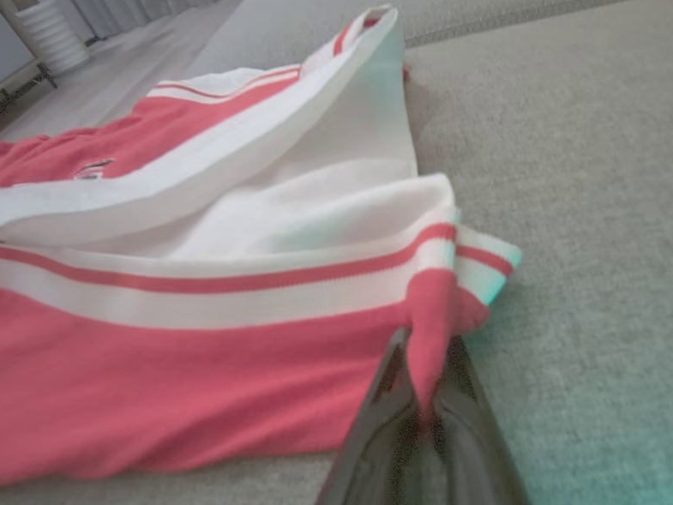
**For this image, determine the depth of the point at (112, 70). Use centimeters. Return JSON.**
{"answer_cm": 256.2}

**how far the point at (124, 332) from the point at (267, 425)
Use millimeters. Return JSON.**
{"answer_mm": 49}

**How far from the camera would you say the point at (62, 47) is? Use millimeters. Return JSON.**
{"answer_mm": 2906}

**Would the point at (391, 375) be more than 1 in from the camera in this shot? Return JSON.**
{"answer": true}

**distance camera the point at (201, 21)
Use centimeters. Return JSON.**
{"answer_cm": 284.8}

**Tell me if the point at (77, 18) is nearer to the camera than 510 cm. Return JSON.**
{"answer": true}

